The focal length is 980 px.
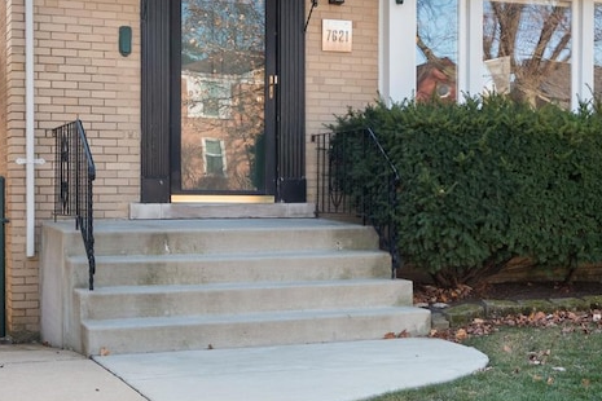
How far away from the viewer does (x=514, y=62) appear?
994 cm

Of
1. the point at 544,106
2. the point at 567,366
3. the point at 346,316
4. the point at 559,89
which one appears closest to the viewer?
the point at 567,366

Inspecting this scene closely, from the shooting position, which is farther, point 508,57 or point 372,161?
point 508,57

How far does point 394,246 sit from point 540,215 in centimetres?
129

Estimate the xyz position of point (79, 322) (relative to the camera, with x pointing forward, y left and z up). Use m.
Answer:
(6.89, 1.51, -0.83)

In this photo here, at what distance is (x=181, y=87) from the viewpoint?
8.88m

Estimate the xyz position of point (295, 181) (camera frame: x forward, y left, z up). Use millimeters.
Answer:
(9184, 44, 177)

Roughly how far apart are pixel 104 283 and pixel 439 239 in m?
2.62

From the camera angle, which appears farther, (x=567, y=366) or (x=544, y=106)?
(x=544, y=106)

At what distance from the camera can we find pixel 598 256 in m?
8.48

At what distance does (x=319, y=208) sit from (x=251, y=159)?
2.55ft

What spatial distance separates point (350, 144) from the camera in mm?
8590

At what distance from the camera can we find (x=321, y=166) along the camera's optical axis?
922 centimetres

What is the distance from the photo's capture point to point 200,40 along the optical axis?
896cm

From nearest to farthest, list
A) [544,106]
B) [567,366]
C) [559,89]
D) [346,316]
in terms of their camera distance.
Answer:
[567,366], [346,316], [544,106], [559,89]

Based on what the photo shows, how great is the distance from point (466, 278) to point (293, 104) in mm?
2264

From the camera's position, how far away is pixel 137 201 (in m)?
8.67

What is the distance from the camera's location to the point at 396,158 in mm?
7880

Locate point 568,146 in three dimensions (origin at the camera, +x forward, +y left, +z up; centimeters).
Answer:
(827, -229, 46)

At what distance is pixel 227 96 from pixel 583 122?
3.21 m

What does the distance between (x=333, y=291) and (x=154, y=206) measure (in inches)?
81.0

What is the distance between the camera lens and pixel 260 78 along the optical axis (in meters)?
9.13
